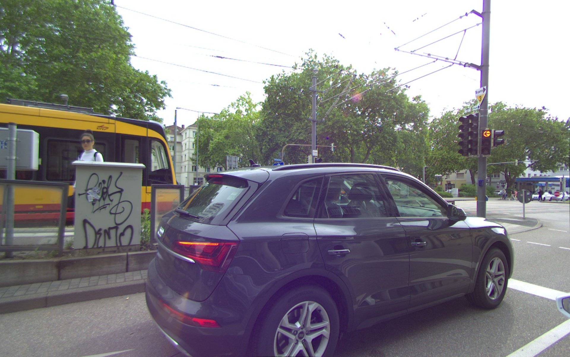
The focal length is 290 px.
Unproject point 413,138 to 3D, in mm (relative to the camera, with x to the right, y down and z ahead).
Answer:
(20007, -6382, 46148)

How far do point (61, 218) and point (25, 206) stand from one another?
6.07 metres

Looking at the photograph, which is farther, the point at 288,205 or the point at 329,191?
the point at 329,191

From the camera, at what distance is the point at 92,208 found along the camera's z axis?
3987mm

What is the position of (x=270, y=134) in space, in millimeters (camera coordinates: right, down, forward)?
(-2546, -6934, 45214)

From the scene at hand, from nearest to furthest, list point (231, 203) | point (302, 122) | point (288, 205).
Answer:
point (231, 203), point (288, 205), point (302, 122)

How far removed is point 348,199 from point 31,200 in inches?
363

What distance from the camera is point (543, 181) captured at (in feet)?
261

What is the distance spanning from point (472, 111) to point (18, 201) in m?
14.0

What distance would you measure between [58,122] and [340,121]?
99.1 feet

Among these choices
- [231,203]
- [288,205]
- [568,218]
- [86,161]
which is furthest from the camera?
[568,218]

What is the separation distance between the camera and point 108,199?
4.10m

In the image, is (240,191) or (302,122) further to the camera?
(302,122)

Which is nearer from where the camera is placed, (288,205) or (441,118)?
(288,205)

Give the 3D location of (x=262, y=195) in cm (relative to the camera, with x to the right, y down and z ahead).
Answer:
(-18, 11, 220)

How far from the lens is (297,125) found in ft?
172

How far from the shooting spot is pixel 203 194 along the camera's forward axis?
3118 millimetres

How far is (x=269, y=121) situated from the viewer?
46.9 meters

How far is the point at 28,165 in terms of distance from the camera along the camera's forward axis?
12.5ft

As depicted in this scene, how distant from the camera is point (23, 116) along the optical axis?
8.07m

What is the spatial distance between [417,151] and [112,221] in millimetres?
44623

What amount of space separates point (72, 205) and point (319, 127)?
34911 millimetres

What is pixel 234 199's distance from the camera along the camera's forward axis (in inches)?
87.9
